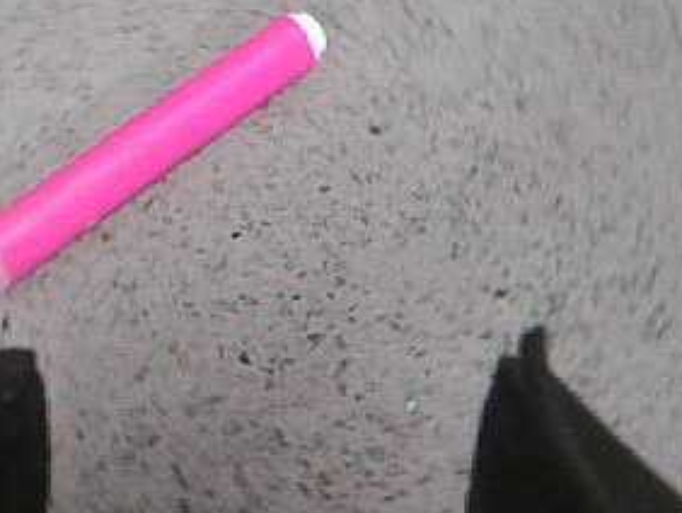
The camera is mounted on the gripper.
sensor-to-surface at 586,260 distance: 11.2 inches
the surface at 177,173 depth estimate: 11.2 inches
greater camera distance (the surface at 593,131, the surface at 337,490): the surface at 593,131
the surface at 586,260 to the surface at 477,206 straight line: 1.1 inches
